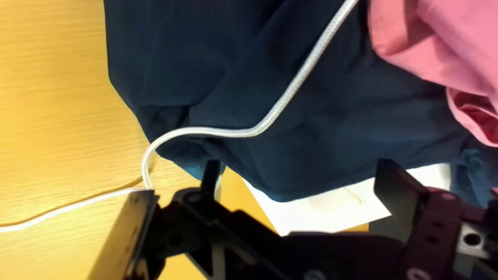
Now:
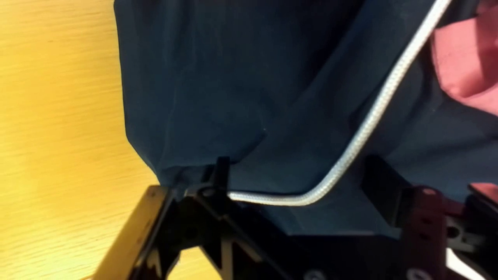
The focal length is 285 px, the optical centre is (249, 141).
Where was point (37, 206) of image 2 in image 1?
[25, 136]
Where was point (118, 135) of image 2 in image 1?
[101, 77]
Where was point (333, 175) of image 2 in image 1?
[275, 111]
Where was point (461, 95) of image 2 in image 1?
[386, 53]
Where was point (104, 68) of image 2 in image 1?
[89, 10]
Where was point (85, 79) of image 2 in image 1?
[70, 20]
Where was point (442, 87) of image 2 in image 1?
[372, 46]
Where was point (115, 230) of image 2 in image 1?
[98, 164]
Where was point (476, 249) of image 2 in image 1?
on the gripper
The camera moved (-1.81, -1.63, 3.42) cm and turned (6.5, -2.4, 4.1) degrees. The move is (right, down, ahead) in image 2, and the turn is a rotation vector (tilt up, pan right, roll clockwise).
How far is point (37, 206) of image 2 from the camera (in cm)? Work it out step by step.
In image 1: (25, 136)
Lens distortion: small
Without the rotation = (25, 136) rotated by (-6.5, 2.4, -4.1) degrees = (43, 183)
Parallax in y = 183 − 206 = -23 px
Pixels from centre = 183 − 141 = 42 px
Depth = (focal length × move down − pixels from centre × move ahead) ÷ parallax = (285 × (-1.63) − 42 × 3.42) ÷ (-23) = (-464.55 − 143.64) ÷ (-23) = -608.19 ÷ (-23) = 26.4 cm
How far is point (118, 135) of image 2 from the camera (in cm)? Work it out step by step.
In image 1: (101, 77)
Lens distortion: small
Without the rotation = (101, 77) rotated by (-6.5, 2.4, -4.1) degrees = (115, 121)
Parallax in y = 121 − 135 = -14 px
Pixels from centre = 121 − 141 = -20 px
Depth = (focal length × move down − pixels from centre × move ahead) ÷ parallax = (285 × (-1.63) − (-20) × 3.42) ÷ (-14) = (-464.55 − (-68.4)) ÷ (-14) = -396.15 ÷ (-14) = 28.3 cm
